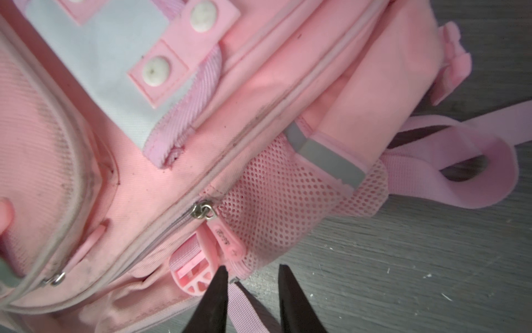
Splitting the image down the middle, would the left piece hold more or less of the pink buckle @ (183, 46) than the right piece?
more
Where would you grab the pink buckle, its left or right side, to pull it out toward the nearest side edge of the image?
left
